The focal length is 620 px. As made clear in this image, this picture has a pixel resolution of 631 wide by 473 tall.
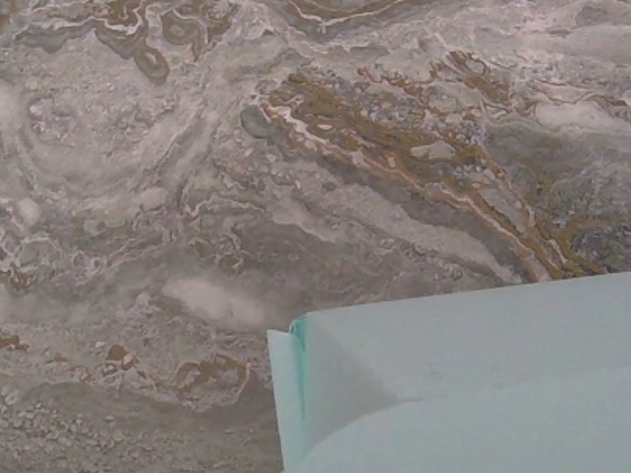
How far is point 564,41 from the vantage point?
258mm

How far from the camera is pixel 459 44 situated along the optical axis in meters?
0.254

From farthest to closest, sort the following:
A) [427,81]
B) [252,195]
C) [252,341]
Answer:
[427,81] → [252,195] → [252,341]

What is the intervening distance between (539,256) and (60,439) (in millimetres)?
164

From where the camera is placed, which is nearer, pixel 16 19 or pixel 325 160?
pixel 325 160

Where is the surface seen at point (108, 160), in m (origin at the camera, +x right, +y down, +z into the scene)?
(-0.072, -0.027, 0.219)

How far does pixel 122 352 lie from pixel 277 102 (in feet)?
0.353

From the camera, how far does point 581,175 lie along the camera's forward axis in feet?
0.746

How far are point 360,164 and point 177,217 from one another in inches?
2.65

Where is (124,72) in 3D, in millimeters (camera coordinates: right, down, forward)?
(-72, -61, 237)

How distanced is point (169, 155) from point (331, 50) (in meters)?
0.078

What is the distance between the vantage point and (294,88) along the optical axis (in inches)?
9.39

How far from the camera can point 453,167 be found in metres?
0.226

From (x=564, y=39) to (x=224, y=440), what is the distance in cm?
21.1

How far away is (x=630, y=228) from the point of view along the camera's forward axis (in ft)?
0.715

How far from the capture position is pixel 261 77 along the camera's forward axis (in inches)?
9.45

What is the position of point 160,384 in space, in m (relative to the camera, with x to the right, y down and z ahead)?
(-0.047, 0.045, 0.184)

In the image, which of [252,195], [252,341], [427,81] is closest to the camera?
[252,341]

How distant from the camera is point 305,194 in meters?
0.217

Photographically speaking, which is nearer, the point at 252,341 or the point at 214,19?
the point at 252,341

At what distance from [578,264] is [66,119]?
0.189 metres

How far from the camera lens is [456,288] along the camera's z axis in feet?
0.668

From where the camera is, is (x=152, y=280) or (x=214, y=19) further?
(x=214, y=19)
